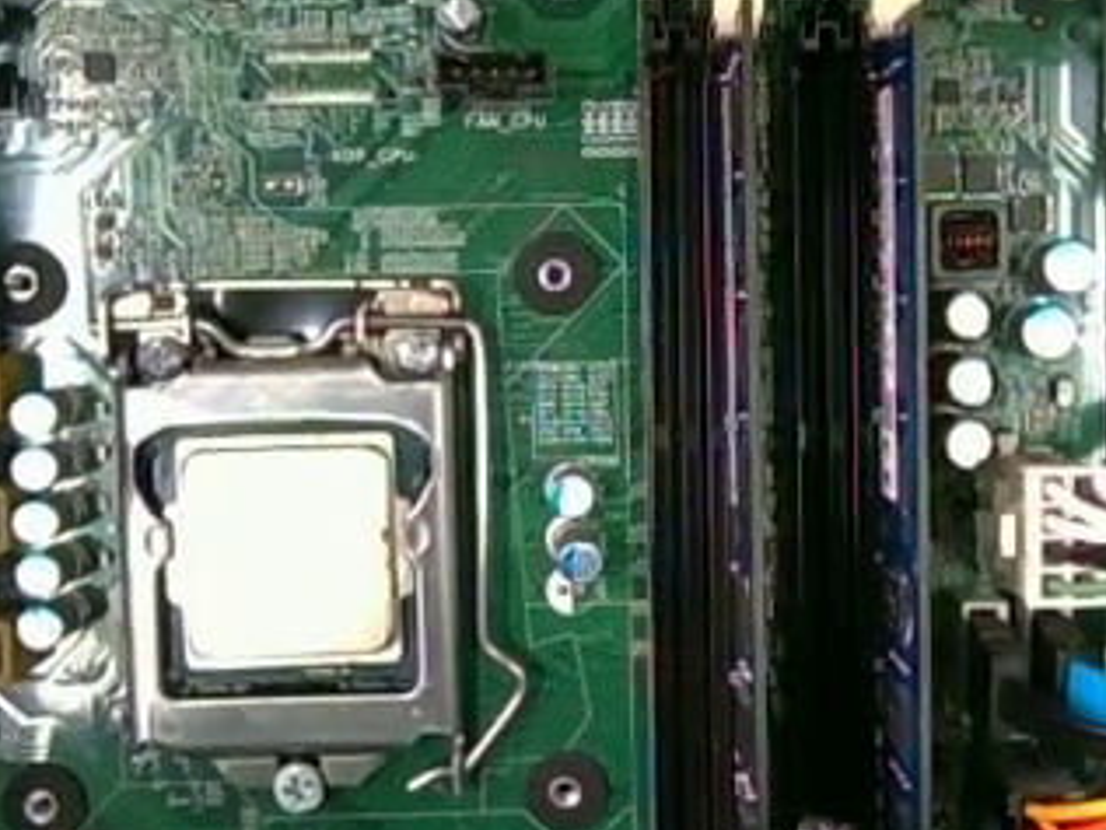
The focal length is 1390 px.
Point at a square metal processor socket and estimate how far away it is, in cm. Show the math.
Location: (285, 520)
Edge pixels: (277, 432), (286, 666)
Apparent span = √((286 - 277)² + (666 - 432)²) = 234 px
Physical span ≈ 3.3 cm
Distance = focal length · physical span / apparent span = 1390 · 3.3 / 234 = 19.6 cm
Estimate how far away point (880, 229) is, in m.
0.184
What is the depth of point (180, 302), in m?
0.194
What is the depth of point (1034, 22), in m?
0.202
